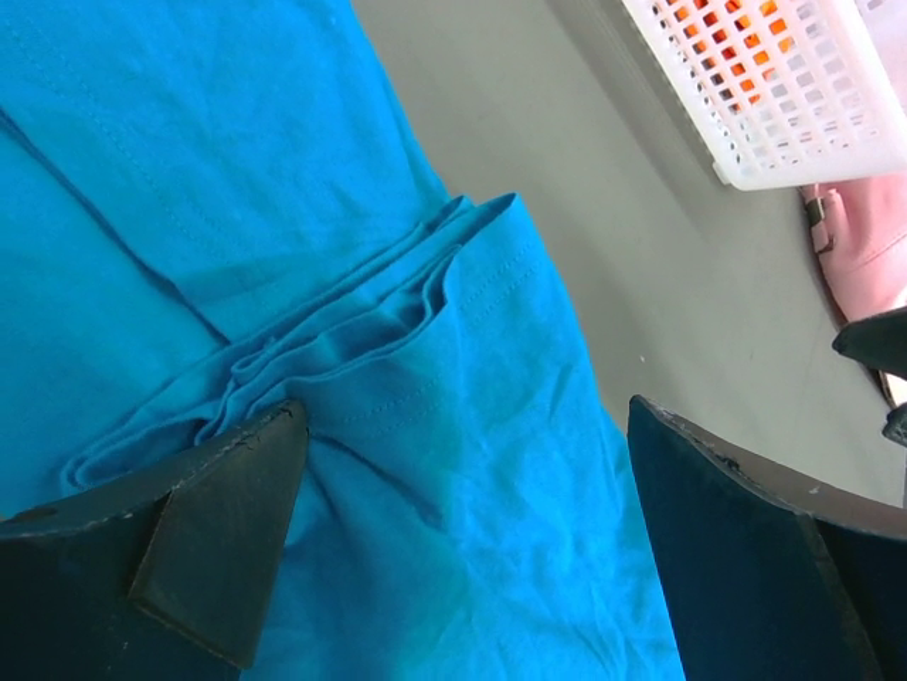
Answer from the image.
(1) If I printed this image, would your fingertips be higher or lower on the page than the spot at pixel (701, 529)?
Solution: The fingertips are higher in the image.
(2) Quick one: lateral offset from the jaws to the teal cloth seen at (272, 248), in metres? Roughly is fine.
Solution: My estimate is 0.06 m to the left.
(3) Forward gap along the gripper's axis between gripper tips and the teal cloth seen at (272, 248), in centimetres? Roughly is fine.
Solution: Estimated 4 cm.
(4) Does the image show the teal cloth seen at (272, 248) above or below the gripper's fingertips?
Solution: In the image, the teal cloth seen at (272, 248) is above the gripper's fingertips.
